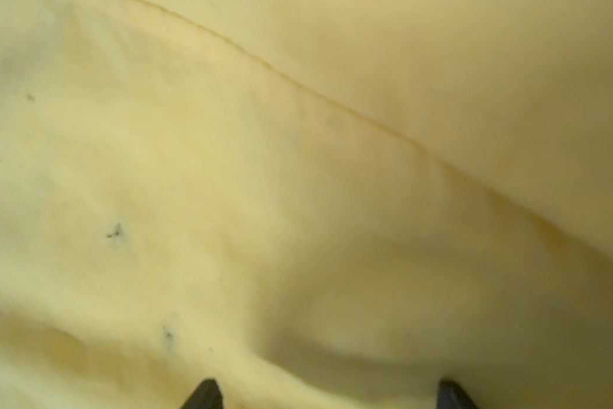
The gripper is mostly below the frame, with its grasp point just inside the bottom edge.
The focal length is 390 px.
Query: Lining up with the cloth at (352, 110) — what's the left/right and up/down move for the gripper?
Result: Right: 0.6 cm, up: 6.0 cm.
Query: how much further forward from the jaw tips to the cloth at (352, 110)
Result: 2.4 cm.
